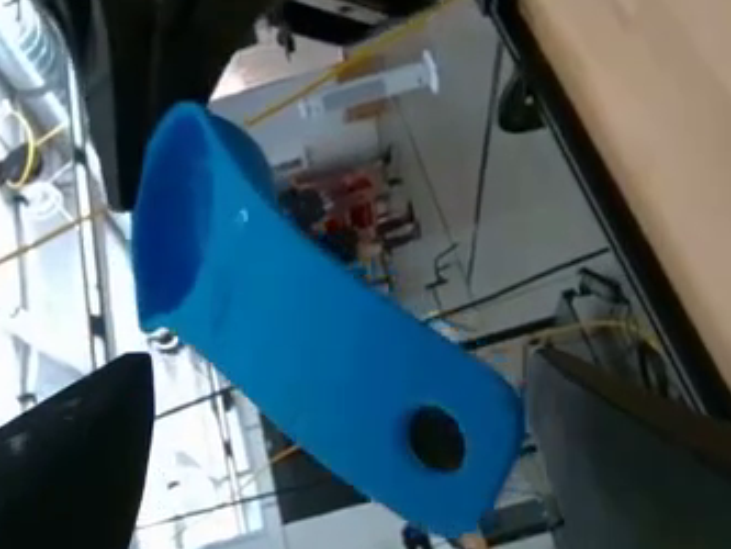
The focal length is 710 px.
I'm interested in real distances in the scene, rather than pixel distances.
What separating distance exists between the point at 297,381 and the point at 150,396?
1.11 inches

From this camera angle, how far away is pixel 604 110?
1.740ft

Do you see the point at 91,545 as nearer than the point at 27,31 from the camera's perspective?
Yes

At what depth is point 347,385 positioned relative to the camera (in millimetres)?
110

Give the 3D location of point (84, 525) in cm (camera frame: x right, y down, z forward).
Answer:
(-3.0, 2.7, 7.2)

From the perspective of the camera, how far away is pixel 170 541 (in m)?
4.168

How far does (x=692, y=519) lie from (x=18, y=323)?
4369 mm

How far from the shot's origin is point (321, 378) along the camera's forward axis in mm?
112

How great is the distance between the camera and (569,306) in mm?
3189

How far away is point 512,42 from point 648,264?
0.738ft

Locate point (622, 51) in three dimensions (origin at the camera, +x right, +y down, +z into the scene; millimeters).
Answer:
(166, -146, 480)

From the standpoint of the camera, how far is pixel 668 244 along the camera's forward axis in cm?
49.7

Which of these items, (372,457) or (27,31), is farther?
(27,31)

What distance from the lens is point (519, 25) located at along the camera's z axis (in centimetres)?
62.1

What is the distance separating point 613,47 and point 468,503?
0.453 metres

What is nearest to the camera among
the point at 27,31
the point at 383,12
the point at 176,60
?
the point at 176,60

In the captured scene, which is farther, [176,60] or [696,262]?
[696,262]

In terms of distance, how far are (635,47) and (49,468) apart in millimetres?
470

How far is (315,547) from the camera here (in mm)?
4142

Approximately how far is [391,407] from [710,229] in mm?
394

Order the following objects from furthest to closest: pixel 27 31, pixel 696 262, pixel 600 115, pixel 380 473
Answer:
1. pixel 27 31
2. pixel 600 115
3. pixel 696 262
4. pixel 380 473

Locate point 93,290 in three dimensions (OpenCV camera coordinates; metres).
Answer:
(-1.682, 0.104, 4.222)

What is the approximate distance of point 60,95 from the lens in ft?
15.717
